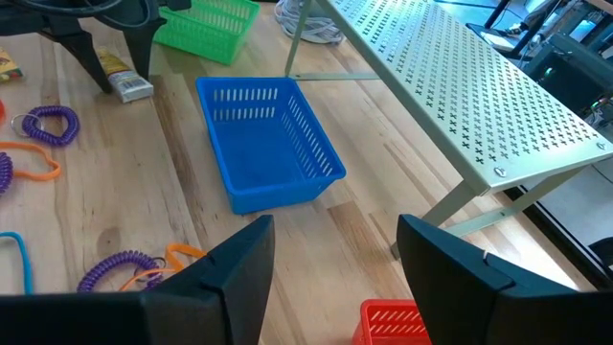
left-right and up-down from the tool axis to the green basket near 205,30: Left 15.4 cm and up 8.8 cm
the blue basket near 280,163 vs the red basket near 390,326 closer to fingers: The red basket
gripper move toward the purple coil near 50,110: Left 27.5 cm, up 0.5 cm and forward 21.3 cm
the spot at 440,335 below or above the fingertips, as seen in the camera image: Below
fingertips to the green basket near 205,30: 39.2 cm
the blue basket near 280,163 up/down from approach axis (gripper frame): Down 6.0 cm
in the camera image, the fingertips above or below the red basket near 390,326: Above
